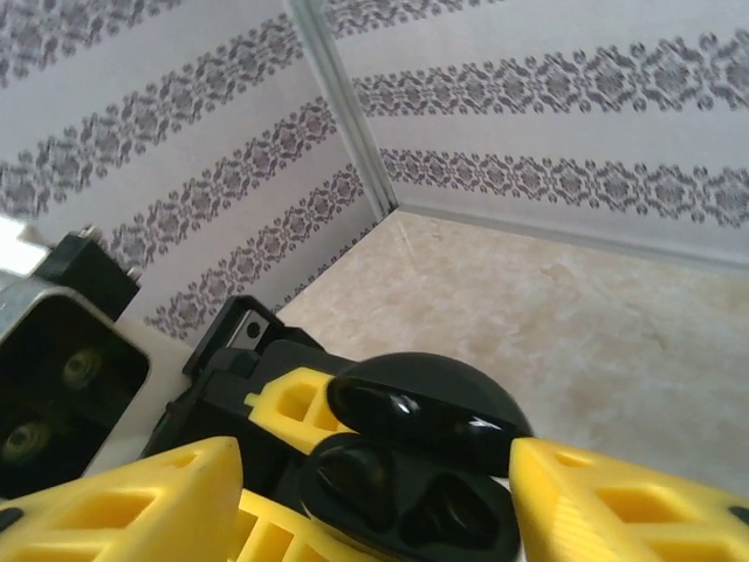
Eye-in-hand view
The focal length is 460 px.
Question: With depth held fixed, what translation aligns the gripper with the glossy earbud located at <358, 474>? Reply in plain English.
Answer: Move 0.4 cm to the left and 0.5 cm down to align with the glossy earbud located at <358, 474>.

